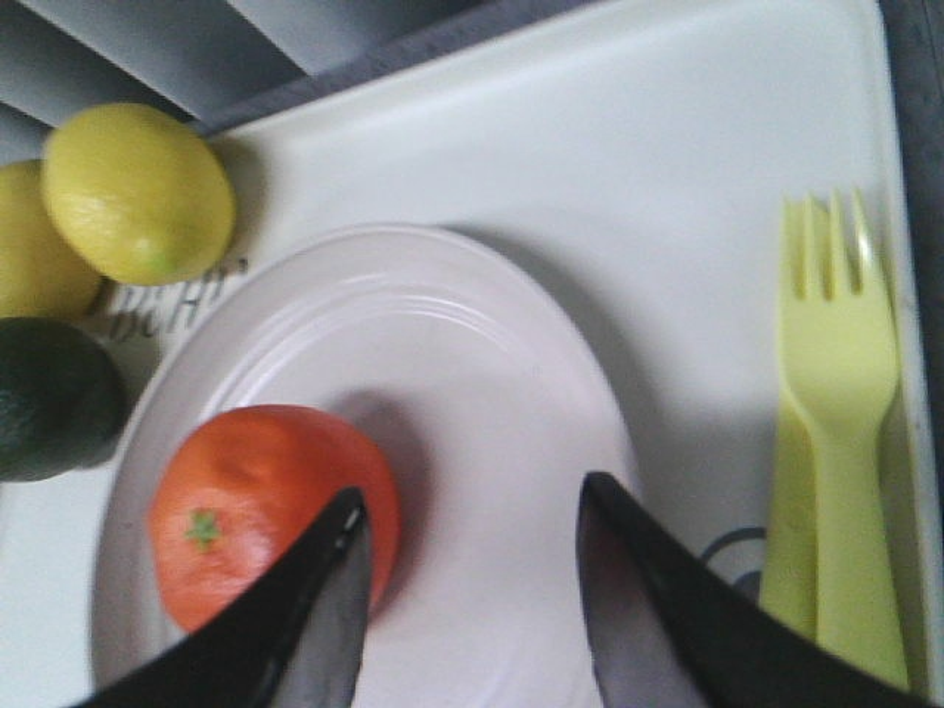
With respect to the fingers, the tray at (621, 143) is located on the right.
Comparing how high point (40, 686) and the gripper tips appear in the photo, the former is lower.
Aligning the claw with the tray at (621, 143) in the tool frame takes 0.044 m right and 0.048 m up.
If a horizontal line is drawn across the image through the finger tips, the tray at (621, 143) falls above it.
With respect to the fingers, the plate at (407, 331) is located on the left.
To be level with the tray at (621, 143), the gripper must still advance 0.135 m.
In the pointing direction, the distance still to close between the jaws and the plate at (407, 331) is 0.134 m.
